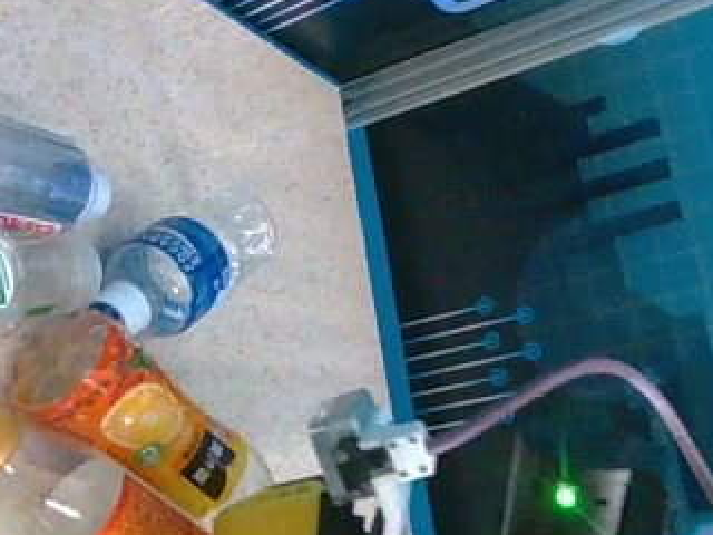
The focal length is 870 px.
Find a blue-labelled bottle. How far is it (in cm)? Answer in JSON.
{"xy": [183, 264], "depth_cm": 50.1}
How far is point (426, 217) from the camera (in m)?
0.924
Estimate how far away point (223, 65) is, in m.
0.715
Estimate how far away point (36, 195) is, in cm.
43.3
